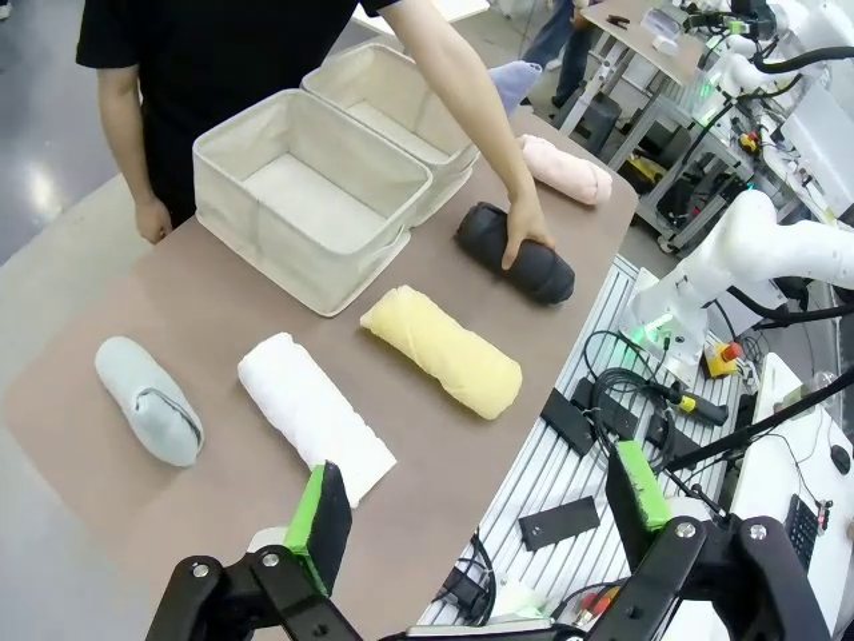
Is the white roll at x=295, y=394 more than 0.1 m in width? no
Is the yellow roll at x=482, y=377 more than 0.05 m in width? yes
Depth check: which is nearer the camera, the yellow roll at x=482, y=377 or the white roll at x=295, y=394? white roll
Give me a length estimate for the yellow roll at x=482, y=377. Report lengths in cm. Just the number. 21
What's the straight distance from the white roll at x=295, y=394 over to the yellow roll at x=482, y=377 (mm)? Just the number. 235
